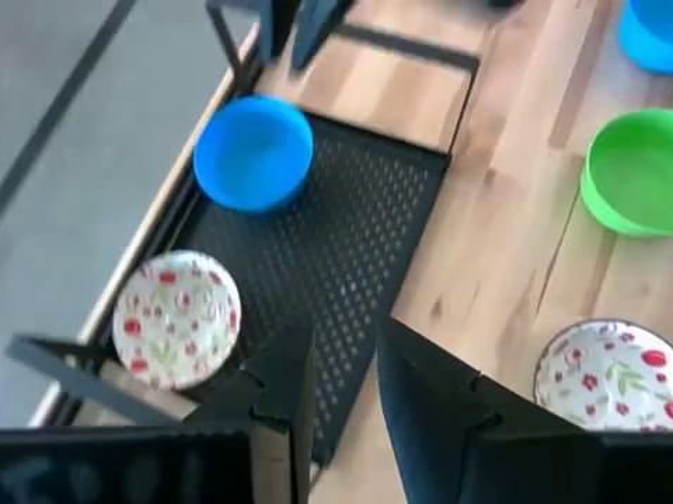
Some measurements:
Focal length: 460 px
- distance from camera to the surface at (x=644, y=394) (inches)?
- In this image, the depth of the surface at (x=644, y=394) is roughly 15.0 inches.
- Which has more distance from the camera: the surface at (x=264, y=35) or the surface at (x=4, y=224)?
- In terms of distance to the camera, between the surface at (x=4, y=224) and the surface at (x=264, y=35) the larger belongs to the surface at (x=4, y=224).
- Find the real distance, not the image one, between the surface at (x=24, y=395) and the surface at (x=4, y=224). Measure in inches.
- From the surface at (x=24, y=395) to the surface at (x=4, y=224) it is 22.7 inches.
- If I'm looking through this camera, how far away is the surface at (x=24, y=395) (inches)?
- The surface at (x=24, y=395) has a depth from the camera of 50.0 inches.
- Roughly how far is the surface at (x=644, y=394) from the surface at (x=264, y=35) in the actual scene (inches)?
- Measured point to point, the surface at (x=644, y=394) and the surface at (x=264, y=35) are 15.5 inches apart.
- how far away is the surface at (x=612, y=123) from the camera in this shot
Measure in inches.
- The camera depth at the surface at (x=612, y=123) is 16.6 inches.
